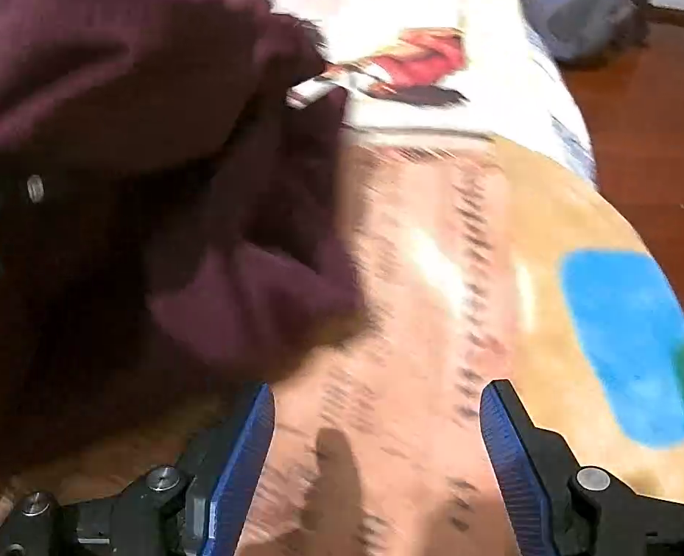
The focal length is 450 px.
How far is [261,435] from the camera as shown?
100 millimetres

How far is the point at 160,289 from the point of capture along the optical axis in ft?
0.432

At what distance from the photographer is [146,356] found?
13.2 cm

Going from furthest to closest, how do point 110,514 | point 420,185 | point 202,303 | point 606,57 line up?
point 606,57 > point 420,185 > point 202,303 > point 110,514

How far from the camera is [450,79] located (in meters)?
0.389

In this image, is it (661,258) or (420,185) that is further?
(661,258)

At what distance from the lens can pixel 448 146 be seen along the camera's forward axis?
24.8 centimetres

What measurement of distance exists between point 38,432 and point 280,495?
0.090 metres

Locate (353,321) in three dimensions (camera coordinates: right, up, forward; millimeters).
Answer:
(4, -17, 176)

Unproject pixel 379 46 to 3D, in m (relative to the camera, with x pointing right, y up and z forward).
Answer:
(0.036, 0.240, 0.428)

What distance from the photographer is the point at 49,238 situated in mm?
98

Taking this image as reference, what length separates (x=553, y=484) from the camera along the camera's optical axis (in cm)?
6.9

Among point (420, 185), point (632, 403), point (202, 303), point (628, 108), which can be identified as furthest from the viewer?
point (628, 108)

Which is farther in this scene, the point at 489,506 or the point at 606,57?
the point at 606,57

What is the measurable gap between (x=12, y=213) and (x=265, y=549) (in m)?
0.121

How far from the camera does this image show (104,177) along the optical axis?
0.104 meters

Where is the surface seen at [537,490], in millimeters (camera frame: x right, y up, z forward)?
(34, -38, 69)

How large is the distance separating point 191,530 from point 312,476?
8.5 centimetres

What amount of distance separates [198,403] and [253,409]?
2.79 inches

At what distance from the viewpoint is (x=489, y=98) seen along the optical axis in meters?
0.376

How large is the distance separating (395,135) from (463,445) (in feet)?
0.568

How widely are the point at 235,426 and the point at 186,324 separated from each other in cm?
5.3
